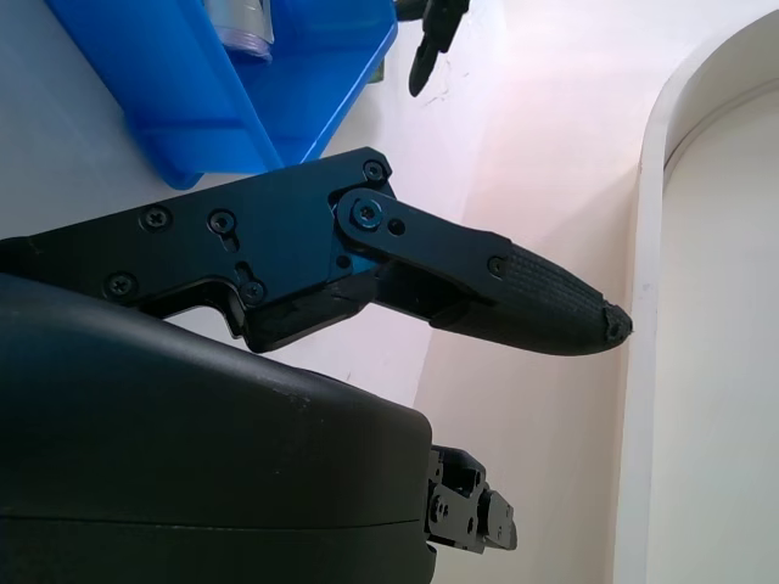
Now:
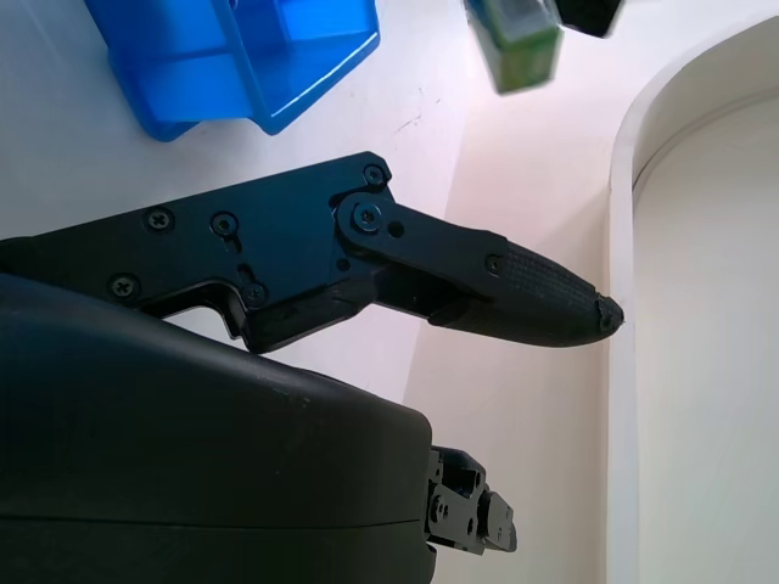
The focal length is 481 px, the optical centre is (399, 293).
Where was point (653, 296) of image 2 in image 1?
[680, 280]
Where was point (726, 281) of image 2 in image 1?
[758, 267]
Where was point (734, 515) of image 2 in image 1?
[752, 504]
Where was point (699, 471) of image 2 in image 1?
[718, 459]
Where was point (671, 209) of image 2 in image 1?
[704, 191]
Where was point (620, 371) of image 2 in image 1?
[641, 357]
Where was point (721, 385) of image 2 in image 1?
[746, 373]
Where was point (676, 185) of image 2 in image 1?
[711, 165]
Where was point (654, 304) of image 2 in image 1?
[681, 289]
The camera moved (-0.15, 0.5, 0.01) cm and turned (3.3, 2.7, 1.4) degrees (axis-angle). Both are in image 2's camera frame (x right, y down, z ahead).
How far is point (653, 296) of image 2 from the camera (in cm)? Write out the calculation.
Match in image 1: (680, 280)
Lens distortion: small
Without the rotation = (680, 280) rotated by (-3.3, -2.7, -1.4) degrees = (650, 301)
Disparity in y = 301 − 296 = 5 px, too small to triangulate
Depth by eye ≈ 42.9 cm
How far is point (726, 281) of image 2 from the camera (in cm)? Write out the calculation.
Match in image 1: (758, 267)
Lens distortion: small
Without the rotation = (758, 267) rotated by (-3.3, -2.7, -1.4) degrees = (723, 287)
Disparity in y = 287 − 281 = 6 px, too small to triangulate
Depth by eye ≈ 41.3 cm
